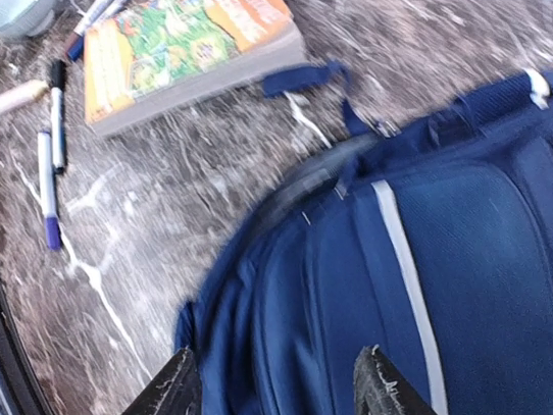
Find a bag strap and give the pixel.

(301, 76)

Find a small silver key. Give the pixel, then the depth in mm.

no small silver key visible

